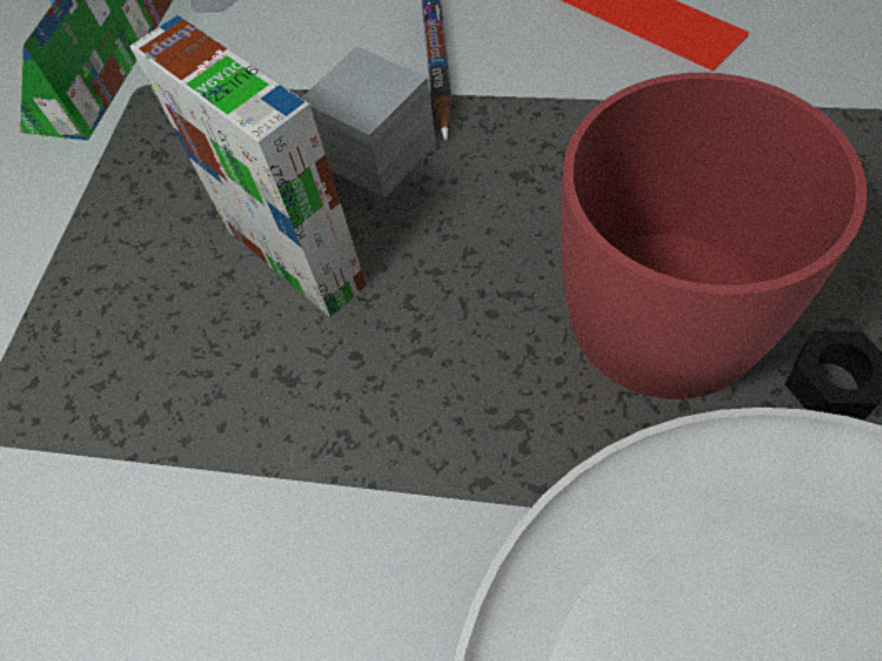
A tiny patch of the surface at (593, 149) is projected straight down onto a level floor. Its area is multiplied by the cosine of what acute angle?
89°

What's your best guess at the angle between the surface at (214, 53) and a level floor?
0°

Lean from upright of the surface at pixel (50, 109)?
0°

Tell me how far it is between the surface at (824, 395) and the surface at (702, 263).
7.9 centimetres

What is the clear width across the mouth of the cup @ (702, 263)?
9.2 centimetres

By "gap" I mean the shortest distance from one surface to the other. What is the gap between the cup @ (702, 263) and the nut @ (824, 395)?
1.1 centimetres

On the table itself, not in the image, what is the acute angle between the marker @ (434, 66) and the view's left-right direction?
86°

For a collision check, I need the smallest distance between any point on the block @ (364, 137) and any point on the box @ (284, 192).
3.7 centimetres

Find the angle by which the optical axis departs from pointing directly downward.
31°

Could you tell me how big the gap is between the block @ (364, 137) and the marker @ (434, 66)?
0.4 centimetres

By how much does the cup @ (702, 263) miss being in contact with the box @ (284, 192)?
8.8 centimetres

